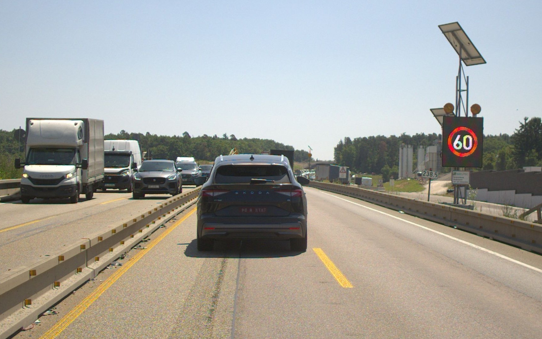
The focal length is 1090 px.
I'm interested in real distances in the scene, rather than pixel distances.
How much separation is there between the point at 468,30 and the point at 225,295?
83.8 feet

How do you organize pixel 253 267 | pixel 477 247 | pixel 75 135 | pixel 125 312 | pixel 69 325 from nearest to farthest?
pixel 69 325
pixel 125 312
pixel 253 267
pixel 477 247
pixel 75 135

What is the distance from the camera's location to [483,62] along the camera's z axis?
36720 millimetres

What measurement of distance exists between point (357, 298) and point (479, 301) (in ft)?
4.32

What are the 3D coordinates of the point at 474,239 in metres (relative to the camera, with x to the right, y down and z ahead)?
(4.04, 1.38, 21.60)

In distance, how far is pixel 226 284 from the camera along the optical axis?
13.2 metres

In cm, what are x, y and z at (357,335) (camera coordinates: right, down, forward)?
(74, 141, 932)

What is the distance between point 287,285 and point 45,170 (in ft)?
89.9

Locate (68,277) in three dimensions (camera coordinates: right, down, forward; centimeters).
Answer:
(-223, 117, 1193)

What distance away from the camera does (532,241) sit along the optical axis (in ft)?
66.7

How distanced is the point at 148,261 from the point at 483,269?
4841 millimetres

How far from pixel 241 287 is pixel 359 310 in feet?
7.56

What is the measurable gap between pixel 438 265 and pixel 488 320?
5.57 metres

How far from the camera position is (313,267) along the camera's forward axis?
15.1 m

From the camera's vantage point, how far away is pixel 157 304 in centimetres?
1133

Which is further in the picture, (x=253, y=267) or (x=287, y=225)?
(x=287, y=225)

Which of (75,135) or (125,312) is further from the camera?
(75,135)

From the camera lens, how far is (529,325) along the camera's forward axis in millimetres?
10074

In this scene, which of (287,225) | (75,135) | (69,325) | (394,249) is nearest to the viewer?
(69,325)

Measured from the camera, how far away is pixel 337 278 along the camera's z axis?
13.7 metres

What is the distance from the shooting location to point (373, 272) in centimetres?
1465

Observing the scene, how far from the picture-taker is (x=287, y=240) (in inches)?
658

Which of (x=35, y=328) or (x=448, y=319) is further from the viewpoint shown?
(x=448, y=319)
